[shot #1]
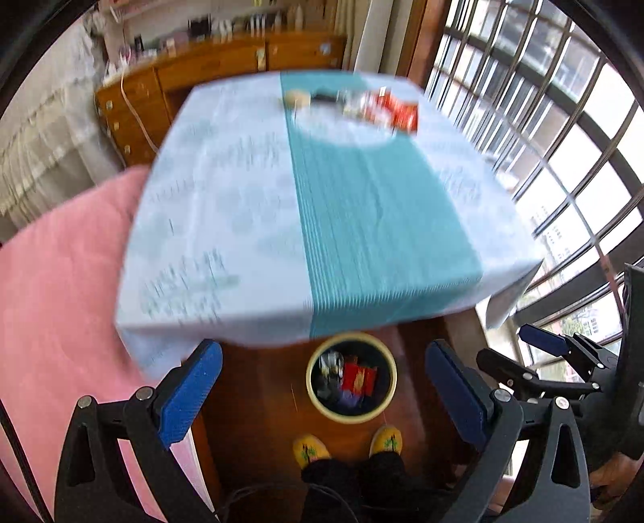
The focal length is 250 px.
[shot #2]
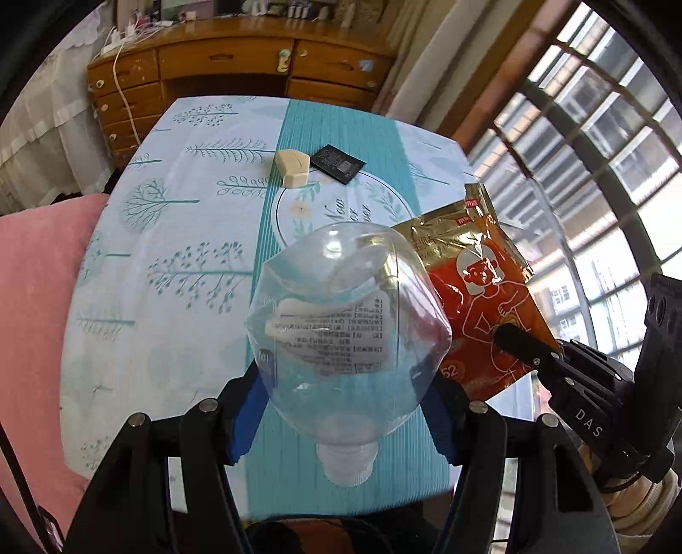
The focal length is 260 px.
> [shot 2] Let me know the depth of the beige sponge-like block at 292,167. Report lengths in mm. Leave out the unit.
312
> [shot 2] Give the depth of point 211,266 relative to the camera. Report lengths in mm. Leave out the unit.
261
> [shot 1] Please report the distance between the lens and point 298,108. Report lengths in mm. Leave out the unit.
414
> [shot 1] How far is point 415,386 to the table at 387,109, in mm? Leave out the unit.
888
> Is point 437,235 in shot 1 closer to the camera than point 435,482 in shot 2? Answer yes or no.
No
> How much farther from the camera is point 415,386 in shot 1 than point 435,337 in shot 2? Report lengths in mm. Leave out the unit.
734
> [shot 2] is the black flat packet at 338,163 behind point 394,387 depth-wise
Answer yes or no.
Yes
